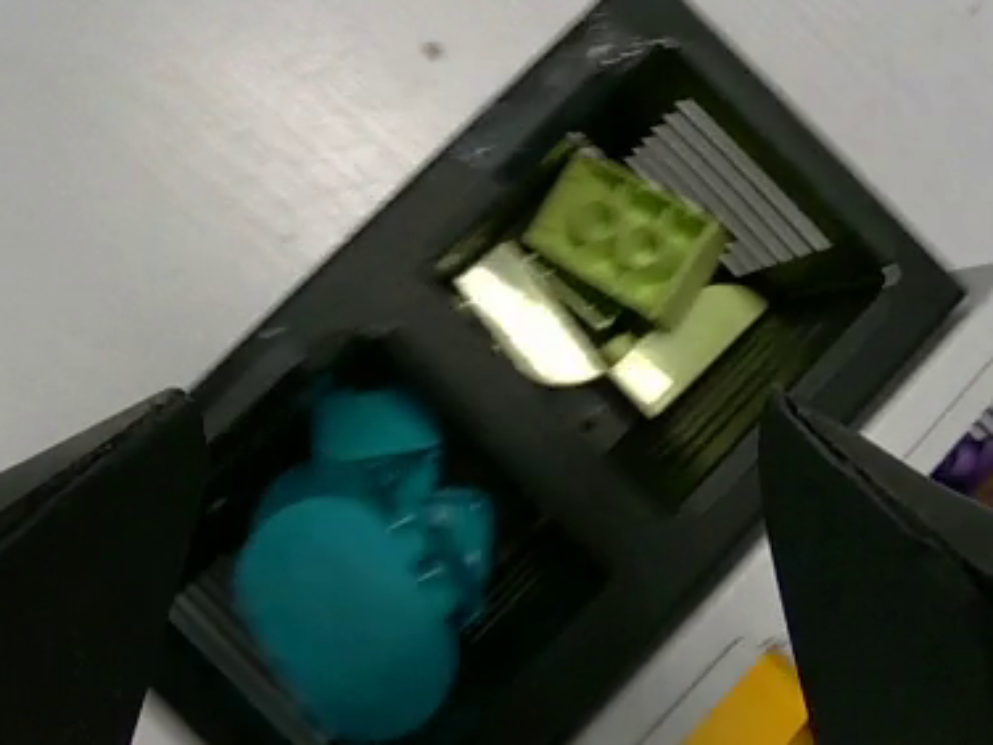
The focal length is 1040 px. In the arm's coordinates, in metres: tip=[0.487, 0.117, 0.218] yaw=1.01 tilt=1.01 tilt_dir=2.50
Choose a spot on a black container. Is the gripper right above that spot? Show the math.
Black container: at (624, 511)
Going straight down, the gripper lands at: (454, 417)
Offset right in the image ≈ 0.037 m
Offset up in the image ≈ -0.021 m
Image right, in the arm's axes = (cos(yaw), sin(yaw)) = (cos(1.01), sin(1.01)) = (0.532, 0.847)
Image up, in the arm's axes = (-sin(yaw), cos(yaw)) = (-0.847, 0.532)
Move = offset right × image right + offset up × image up = 0.037 × (0.532, 0.847) + (-0.021) × (-0.847, 0.532) = (0.037, 0.020) m
Target = tip + move = (0.487, 0.117) + (0.037, 0.020) = (0.524, 0.137) m
Length of the move = √(0.037² + 0.020²) = 0.042 m
Lined up (within 0.02 m)? 0.042 ≥ 0.02, so no
